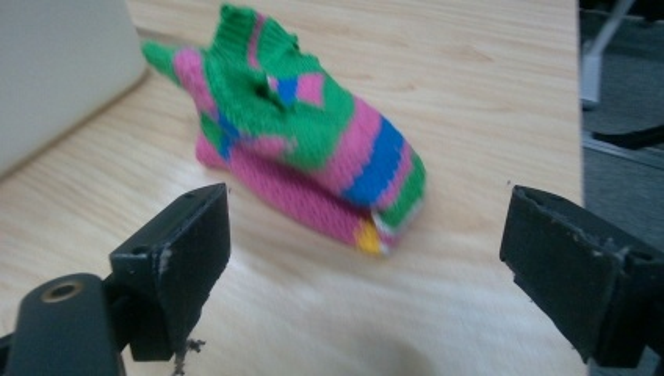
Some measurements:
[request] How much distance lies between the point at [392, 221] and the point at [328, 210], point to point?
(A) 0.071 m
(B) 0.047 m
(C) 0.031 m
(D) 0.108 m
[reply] (C)
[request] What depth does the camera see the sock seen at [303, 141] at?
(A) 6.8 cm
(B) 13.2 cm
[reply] (B)
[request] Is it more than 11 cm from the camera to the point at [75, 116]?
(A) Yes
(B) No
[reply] (A)
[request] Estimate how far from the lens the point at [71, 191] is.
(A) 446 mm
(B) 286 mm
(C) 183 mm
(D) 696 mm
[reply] (C)
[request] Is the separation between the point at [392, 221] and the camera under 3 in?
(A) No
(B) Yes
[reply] (A)
